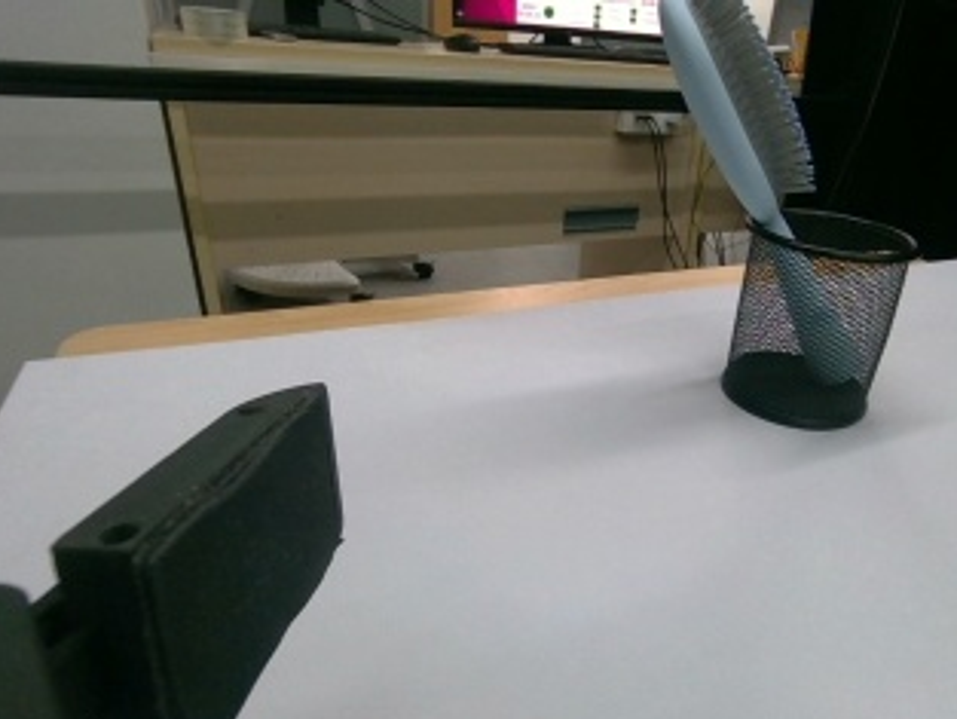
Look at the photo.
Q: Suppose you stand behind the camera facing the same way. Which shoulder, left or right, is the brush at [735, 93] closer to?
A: right
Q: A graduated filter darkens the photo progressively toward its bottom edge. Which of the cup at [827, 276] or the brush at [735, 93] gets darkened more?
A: the cup
